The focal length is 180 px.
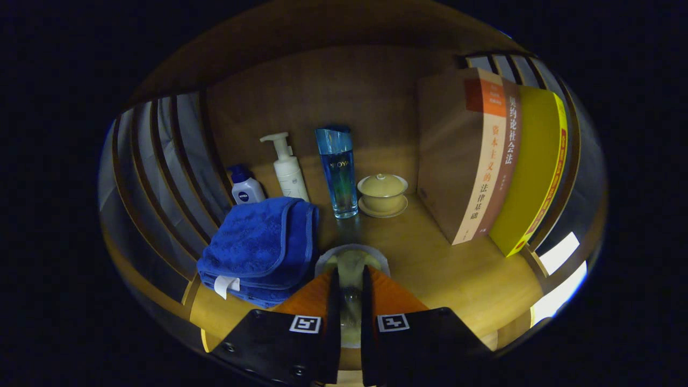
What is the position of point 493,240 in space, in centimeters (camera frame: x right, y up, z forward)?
(24.3, -7.7, 21.3)

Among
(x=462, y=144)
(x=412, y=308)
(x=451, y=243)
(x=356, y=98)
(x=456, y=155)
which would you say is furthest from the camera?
(x=356, y=98)

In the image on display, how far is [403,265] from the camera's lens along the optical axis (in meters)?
0.22

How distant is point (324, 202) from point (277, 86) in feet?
0.98

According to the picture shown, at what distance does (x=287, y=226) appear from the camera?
21.2 cm

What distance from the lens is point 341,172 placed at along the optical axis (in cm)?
28.0

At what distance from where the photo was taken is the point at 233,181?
30.4 centimetres

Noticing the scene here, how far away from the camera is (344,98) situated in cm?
26.5

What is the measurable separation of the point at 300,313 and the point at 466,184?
22.5 cm

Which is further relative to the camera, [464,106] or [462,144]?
[462,144]

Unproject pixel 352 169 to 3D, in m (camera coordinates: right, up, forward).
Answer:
(0.005, 0.059, 0.290)

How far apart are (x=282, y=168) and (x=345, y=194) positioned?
0.13 m

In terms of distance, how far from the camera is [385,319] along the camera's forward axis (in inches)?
2.37

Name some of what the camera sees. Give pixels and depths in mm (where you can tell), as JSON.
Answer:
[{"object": "lotion bottle", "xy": [245, 185], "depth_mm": 309}, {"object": "wooden countertop", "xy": [430, 257], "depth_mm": 226}, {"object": "folded blue towel", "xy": [260, 244], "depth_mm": 191}, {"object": "small clear glass cup", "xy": [352, 256]}]

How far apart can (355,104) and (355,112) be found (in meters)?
0.02

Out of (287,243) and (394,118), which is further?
(394,118)

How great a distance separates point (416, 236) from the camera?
0.27 metres

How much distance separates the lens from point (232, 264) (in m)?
0.18
